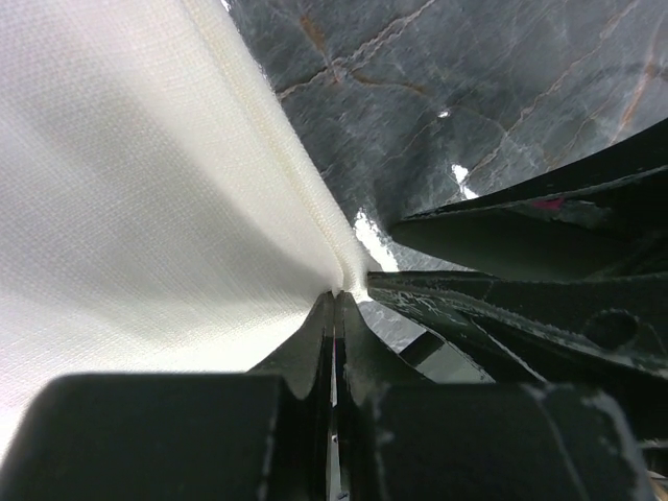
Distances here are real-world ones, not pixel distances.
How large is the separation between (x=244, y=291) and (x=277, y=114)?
56mm

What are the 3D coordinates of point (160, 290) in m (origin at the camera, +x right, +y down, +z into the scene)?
(-0.052, 0.011, 0.118)

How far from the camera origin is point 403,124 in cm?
13.4

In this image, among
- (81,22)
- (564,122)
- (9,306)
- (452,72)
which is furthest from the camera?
(564,122)

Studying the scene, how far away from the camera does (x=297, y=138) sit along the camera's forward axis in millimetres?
118

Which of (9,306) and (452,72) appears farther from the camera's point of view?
(452,72)

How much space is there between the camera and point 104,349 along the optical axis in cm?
12.3

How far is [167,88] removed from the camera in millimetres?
93

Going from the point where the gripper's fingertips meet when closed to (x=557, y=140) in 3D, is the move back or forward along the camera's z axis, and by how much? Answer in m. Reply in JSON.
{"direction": "forward", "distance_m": 0.028}

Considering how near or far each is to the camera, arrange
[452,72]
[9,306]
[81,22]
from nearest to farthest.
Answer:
[81,22]
[9,306]
[452,72]

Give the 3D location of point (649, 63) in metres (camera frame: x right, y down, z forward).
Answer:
(0.137, -0.084, 0.179)

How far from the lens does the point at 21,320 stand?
0.11 meters

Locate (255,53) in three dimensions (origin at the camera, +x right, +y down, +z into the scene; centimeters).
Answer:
(-2.1, -5.0, 10.2)

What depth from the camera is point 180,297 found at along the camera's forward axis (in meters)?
0.12

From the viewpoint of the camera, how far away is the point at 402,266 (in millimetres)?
172

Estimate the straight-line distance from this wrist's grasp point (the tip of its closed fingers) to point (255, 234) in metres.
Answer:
0.04

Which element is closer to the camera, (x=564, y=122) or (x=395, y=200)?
(x=395, y=200)

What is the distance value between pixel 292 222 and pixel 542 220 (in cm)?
7.2

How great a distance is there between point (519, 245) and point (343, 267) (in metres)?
0.06

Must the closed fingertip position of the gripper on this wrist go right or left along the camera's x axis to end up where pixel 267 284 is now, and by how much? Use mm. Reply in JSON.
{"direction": "left", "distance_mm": 22}

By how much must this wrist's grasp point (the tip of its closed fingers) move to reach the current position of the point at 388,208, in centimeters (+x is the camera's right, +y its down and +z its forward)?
(2.0, -3.5, 0.2)

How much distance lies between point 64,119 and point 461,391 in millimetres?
96

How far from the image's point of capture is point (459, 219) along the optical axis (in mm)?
127

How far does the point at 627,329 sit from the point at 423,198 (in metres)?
0.09

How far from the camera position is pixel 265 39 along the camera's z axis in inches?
3.98

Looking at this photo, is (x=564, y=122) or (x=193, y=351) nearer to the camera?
(x=193, y=351)

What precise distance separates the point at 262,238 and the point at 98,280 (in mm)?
46
